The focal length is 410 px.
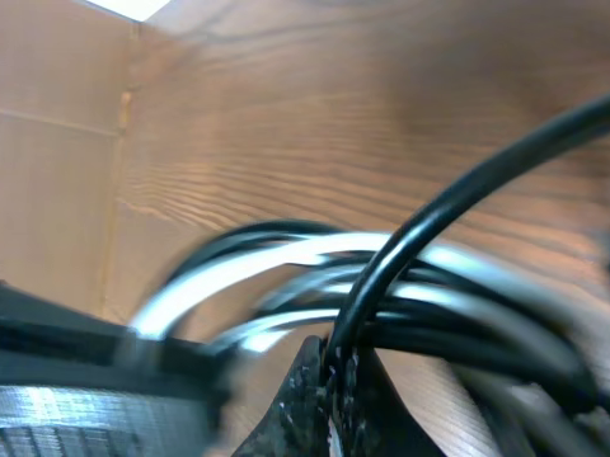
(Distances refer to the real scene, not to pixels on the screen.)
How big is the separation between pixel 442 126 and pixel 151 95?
570 millimetres

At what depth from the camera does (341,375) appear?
0.073m

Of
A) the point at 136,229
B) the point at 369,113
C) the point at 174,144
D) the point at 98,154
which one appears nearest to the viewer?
the point at 369,113

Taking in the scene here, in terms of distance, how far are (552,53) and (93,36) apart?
2.548 ft

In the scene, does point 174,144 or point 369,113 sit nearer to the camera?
point 369,113

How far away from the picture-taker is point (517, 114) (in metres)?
0.223

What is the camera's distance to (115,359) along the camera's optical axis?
0.098 m

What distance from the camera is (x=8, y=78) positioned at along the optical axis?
681mm

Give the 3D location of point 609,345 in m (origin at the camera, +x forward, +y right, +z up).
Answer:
(0.182, 0.141, -0.054)

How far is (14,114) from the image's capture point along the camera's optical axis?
69.5cm

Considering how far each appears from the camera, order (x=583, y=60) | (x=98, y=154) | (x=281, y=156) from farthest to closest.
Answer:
(x=98, y=154) → (x=281, y=156) → (x=583, y=60)

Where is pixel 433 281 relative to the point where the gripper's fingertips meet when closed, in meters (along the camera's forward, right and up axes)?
(0.004, 0.027, 0.022)

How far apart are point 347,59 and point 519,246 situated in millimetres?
205

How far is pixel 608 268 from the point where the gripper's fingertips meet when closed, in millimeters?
165

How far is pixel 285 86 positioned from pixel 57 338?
342 millimetres

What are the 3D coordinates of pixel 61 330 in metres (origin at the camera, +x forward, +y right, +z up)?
(0.102, -0.058, -0.025)

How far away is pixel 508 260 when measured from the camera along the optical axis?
22.1 cm

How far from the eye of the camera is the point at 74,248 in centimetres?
78.1

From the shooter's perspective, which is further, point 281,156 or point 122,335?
point 281,156

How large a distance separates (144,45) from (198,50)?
0.804 feet

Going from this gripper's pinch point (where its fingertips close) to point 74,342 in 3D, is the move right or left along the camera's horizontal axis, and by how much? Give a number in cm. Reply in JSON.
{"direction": "left", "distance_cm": 5.9}

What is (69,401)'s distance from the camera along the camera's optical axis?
0.272ft

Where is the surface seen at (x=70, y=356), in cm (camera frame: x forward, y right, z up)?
(9.8, -5.4, -3.0)

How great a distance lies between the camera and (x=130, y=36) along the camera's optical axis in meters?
0.780

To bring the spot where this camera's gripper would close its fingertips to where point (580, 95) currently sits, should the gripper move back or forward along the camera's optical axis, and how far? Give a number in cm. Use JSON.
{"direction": "forward", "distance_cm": 10.4}

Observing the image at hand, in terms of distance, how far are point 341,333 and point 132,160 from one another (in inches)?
28.61

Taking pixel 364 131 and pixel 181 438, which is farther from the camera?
pixel 364 131
